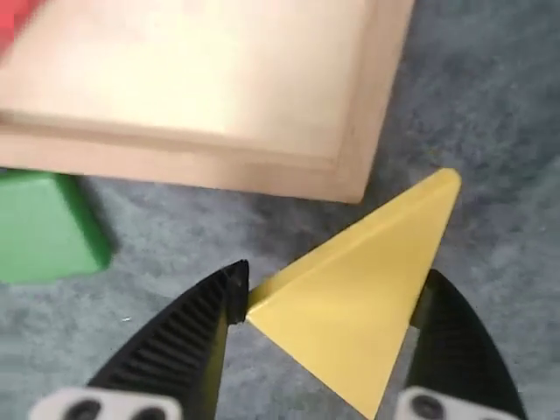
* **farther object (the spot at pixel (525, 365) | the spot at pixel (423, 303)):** The spot at pixel (525, 365)
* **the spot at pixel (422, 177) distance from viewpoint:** 5 inches
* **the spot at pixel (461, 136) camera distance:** 4 inches
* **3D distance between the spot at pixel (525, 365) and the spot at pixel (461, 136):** 4 inches
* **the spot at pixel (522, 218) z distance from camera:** 5 inches
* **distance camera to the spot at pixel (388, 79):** 4 inches
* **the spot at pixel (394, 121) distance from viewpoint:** 4 inches
